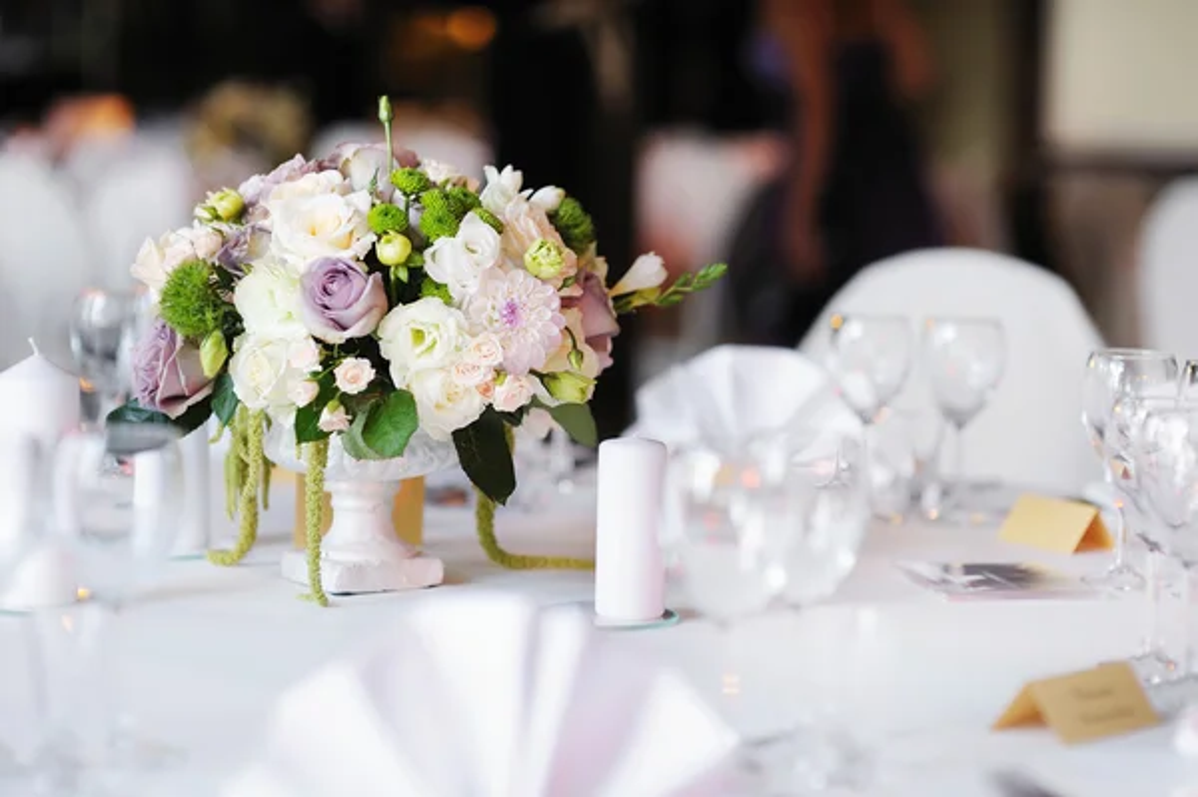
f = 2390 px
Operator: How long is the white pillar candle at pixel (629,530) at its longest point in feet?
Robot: Roughly 0.4 ft.
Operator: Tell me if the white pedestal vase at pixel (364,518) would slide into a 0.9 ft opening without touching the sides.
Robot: Yes.
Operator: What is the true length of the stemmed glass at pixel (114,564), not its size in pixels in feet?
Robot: Roughly 0.7 ft.
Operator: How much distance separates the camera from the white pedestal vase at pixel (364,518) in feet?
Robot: Roughly 5.7 ft.
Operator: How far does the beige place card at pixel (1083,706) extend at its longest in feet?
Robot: Roughly 0.3 ft.
